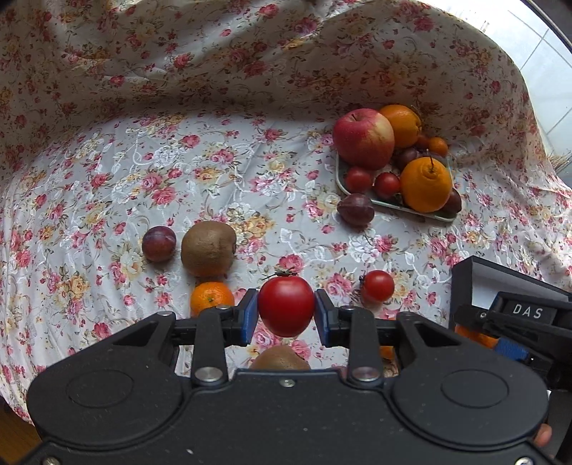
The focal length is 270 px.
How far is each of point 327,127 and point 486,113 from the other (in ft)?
0.899

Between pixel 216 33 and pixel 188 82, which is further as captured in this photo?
pixel 188 82

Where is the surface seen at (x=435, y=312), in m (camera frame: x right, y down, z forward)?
(0.170, 0.092, 0.266)

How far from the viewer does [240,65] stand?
29.8 cm

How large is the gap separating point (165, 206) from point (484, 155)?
0.525 metres

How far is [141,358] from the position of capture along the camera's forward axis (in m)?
0.061

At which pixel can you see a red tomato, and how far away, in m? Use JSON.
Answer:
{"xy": [286, 306], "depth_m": 0.125}

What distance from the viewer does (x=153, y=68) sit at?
0.284 meters

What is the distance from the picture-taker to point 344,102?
348mm

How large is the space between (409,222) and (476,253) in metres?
0.117

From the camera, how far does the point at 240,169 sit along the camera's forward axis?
1.016ft

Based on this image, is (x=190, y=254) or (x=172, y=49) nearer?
(x=190, y=254)

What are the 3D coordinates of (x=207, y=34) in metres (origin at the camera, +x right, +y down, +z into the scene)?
(-0.105, -0.260, 0.266)

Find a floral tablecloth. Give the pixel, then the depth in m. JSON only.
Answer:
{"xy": [213, 162], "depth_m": 0.309}

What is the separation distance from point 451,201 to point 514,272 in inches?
5.28

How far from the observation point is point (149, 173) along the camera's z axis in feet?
0.961

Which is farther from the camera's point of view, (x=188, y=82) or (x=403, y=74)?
(x=188, y=82)

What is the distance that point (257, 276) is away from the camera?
0.261m

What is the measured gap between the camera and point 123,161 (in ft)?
0.970
